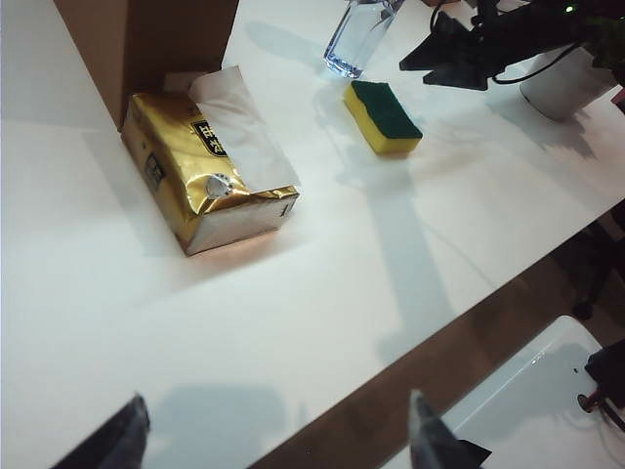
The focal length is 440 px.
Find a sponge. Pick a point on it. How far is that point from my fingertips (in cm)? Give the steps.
Where the fingertips would meet: at (277, 413), depth ≈ 9.5 cm
Sponge: at (389, 131), depth ≈ 56.0 cm
Ahead = object depth − fingertip depth = 56.0 − 9.5 = 46.5 cm
Right of the fingertips ≈ 9.6 cm
Down from the fingertips ≈ -17.0 cm
Distance = √(ahead² + right² + down²) = √(46.5² + 9.6² + (-17.0)²) = 50.4 cm
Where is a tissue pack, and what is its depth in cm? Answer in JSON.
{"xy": [209, 207], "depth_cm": 34.2}
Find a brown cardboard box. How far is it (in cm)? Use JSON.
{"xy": [131, 41], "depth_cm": 34.5}
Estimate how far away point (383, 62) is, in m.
0.718
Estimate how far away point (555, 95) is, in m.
0.845
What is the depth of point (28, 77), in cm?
40.9
